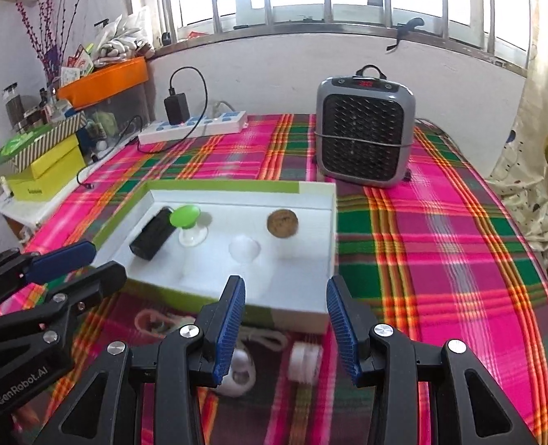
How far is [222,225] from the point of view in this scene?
0.885 ft

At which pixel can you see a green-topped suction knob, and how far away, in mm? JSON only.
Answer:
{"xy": [185, 216], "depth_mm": 239}

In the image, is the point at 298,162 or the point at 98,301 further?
the point at 298,162

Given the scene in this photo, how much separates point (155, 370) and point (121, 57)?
0.667m

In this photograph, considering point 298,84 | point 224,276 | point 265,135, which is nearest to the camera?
point 224,276

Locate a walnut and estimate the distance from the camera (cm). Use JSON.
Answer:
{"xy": [282, 223], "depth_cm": 23.5}

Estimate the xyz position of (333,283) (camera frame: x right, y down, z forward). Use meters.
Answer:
(0.027, 0.028, 0.111)

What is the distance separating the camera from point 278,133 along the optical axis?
1.514 ft

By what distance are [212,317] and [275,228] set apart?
6.05 inches

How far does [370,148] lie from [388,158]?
0.023 metres

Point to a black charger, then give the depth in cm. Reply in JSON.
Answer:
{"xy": [177, 109], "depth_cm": 47.8}

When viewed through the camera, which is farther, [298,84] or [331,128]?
[298,84]

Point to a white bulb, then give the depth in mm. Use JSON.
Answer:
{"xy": [243, 249], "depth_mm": 218}

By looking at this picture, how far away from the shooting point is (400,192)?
0.949ft

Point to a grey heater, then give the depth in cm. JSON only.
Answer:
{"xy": [365, 132], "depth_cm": 25.3}

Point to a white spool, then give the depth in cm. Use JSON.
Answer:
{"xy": [304, 362], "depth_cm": 13.4}

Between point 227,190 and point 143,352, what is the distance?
22.7cm

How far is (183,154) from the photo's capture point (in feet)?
1.409

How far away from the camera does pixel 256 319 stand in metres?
0.168

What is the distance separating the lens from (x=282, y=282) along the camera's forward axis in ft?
0.684

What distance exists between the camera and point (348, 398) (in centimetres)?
13.2

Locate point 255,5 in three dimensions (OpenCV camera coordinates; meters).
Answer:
(-0.054, -0.564, 0.479)

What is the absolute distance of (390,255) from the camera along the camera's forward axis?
0.715ft
